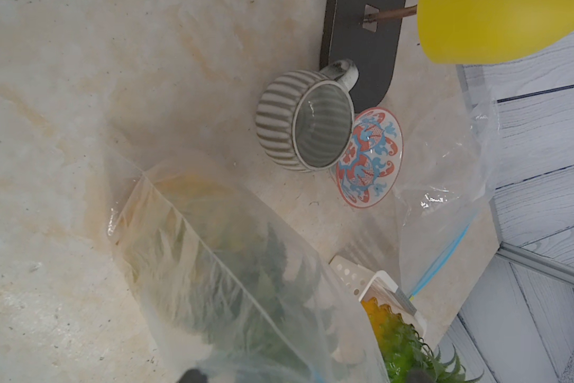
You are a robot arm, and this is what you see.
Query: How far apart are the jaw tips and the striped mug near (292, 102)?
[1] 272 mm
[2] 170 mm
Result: 1
